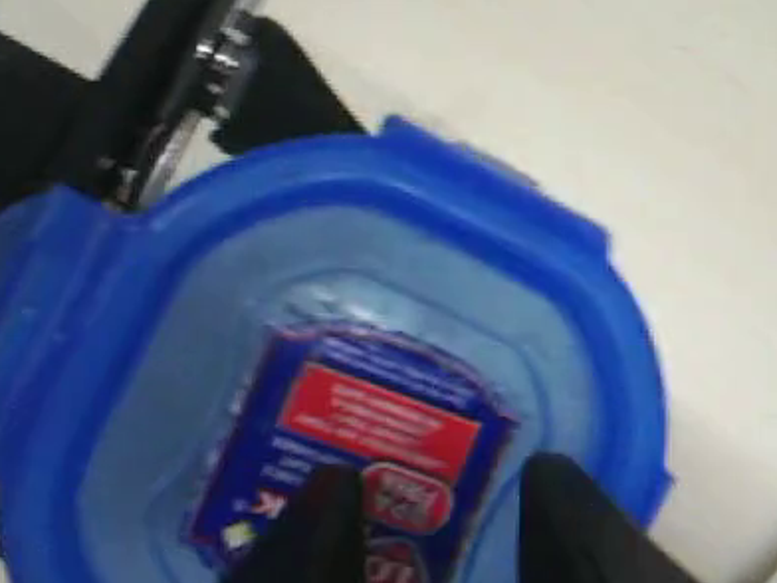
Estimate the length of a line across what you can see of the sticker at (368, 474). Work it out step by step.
True size ≈ 3.3 cm
Edge pixels: (234, 420), (475, 517)
Size in the image = √((475 - 234)² + (517 - 420)²) = 260 px
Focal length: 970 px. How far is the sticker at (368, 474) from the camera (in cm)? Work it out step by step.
Distance from the camera = focal length · true size / size in the image = 970 · 3.3 / 260 = 12.3 cm
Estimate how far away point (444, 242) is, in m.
0.125
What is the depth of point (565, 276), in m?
0.125
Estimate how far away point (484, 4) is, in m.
0.326
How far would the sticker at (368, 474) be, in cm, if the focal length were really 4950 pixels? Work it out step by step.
Distance from the camera = focal length · true size / size in the image = 4950 · 3.3 / 260 = 62.8 cm
